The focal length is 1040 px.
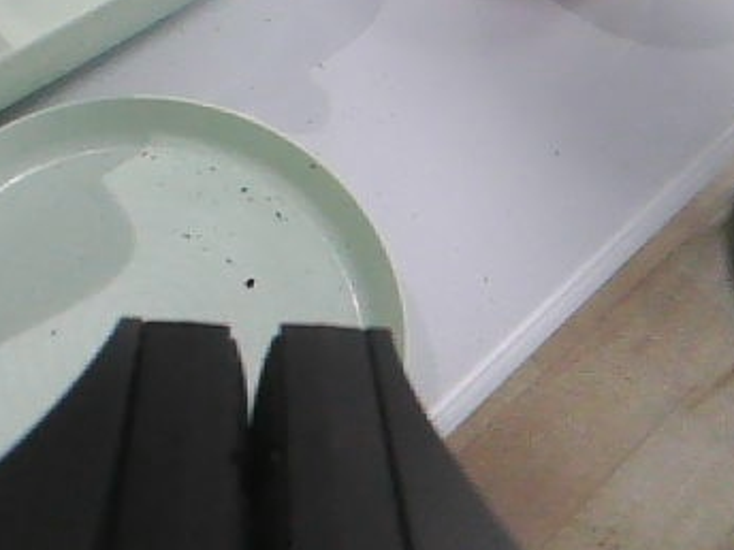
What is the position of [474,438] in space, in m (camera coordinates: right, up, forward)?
(0.122, -0.186, 1.257)

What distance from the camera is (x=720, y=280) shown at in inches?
56.24

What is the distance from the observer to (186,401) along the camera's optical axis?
0.10 m

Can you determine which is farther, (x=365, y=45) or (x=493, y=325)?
(x=365, y=45)

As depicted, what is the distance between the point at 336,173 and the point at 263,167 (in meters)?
0.03

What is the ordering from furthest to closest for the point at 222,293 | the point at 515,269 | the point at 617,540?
the point at 617,540 > the point at 515,269 > the point at 222,293

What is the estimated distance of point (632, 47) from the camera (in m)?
0.49

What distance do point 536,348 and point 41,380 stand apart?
18.7 centimetres

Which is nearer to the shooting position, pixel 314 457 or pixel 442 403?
pixel 314 457

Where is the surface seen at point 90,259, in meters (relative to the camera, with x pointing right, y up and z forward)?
(-0.102, 0.005, 0.381)

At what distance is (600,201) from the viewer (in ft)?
1.48

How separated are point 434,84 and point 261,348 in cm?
15.2

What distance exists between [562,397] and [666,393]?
0.13 m

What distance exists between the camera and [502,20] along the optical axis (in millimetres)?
488

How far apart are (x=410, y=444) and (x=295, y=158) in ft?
1.04

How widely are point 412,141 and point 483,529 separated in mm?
368

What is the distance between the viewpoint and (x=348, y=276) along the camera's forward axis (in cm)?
40.1

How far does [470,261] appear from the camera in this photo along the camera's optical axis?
1.386 ft

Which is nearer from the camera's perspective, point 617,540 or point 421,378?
point 421,378

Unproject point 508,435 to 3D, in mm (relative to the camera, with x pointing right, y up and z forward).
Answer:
(161, -184, 1267)

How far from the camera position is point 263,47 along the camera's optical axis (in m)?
0.45

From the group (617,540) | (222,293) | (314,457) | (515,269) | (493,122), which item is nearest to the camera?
(314,457)

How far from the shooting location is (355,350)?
0.358ft
